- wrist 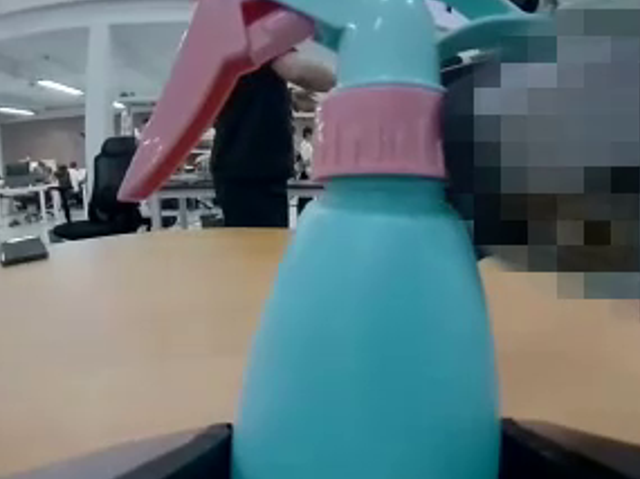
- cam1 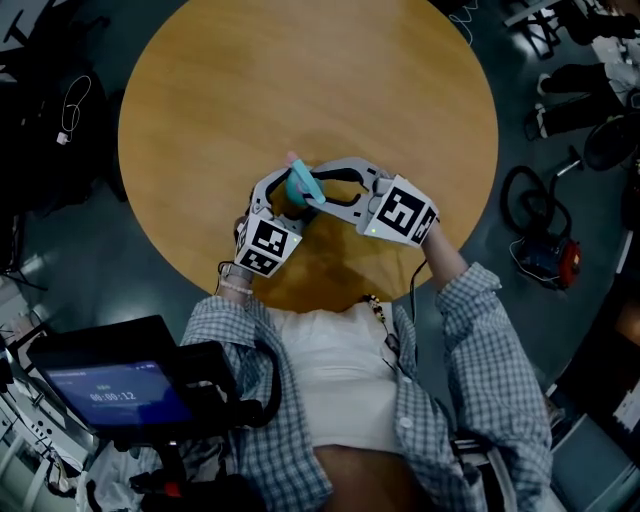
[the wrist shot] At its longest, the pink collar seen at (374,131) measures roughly 25 millimeters.
